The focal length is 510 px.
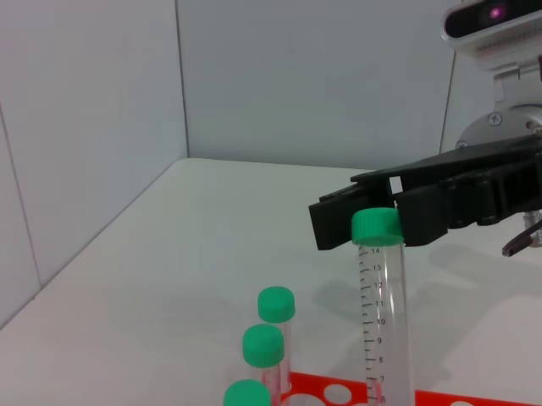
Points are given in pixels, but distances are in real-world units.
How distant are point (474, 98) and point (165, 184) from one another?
434mm

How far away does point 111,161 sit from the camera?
1.941 ft

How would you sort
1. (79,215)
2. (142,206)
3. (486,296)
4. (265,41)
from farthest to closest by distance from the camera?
(265,41)
(142,206)
(79,215)
(486,296)

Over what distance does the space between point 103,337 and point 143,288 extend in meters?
0.07

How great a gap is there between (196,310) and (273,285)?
80 mm

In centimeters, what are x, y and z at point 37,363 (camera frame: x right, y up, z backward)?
(-17.5, -12.2, -40.1)

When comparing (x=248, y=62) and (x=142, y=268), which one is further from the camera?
(x=248, y=62)

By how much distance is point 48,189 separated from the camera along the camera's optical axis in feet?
1.59

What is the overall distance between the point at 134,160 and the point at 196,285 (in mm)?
224

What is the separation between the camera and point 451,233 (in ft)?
1.93

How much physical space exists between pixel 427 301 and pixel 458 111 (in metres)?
0.34

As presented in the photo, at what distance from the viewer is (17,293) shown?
0.46 metres

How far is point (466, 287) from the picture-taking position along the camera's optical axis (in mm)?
496

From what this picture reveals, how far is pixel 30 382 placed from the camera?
384mm

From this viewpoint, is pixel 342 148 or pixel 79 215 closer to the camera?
pixel 79 215

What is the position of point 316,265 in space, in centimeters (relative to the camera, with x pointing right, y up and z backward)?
(5.2, -6.2, -52.7)

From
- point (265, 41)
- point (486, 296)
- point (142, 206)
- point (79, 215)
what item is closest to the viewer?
point (486, 296)

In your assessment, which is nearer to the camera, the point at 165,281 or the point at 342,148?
the point at 165,281

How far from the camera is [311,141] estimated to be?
0.77 m

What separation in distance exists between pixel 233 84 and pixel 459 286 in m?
0.43

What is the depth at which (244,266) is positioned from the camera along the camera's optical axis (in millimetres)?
523

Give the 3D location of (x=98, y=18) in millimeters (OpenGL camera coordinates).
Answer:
(-172, 193, -538)

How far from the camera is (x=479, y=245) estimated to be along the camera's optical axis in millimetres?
564
